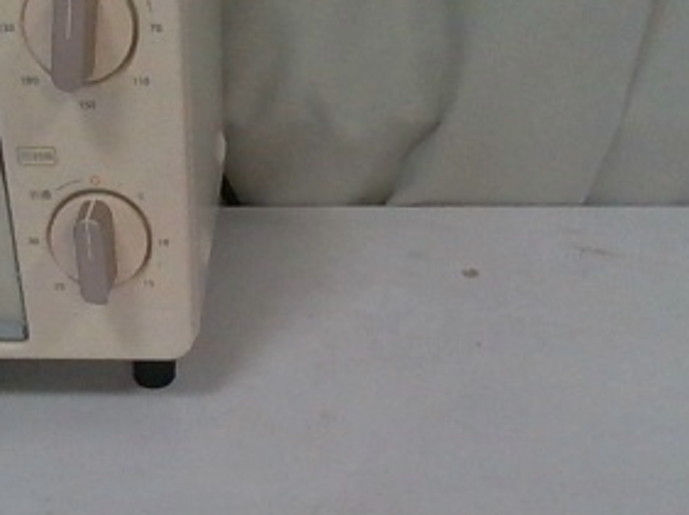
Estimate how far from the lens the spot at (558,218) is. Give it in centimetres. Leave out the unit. 58.0
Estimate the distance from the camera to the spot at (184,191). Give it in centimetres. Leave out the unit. 33.8
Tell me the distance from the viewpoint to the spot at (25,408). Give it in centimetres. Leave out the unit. 37.6
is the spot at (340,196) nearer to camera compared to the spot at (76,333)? no
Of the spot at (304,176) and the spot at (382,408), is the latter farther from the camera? no
